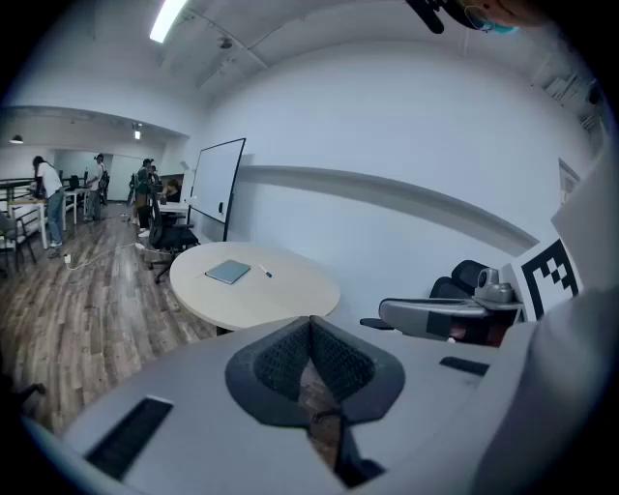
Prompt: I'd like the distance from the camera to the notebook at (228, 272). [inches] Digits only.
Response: 28.5

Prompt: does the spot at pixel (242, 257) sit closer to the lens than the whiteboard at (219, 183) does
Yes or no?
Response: yes

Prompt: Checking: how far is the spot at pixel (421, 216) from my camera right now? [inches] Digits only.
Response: 35.5

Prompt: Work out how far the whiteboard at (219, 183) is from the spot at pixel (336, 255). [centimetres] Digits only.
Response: 156.4

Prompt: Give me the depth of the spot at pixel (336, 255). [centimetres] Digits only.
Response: 123.3

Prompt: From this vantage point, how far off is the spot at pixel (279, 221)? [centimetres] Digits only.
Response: 150.0

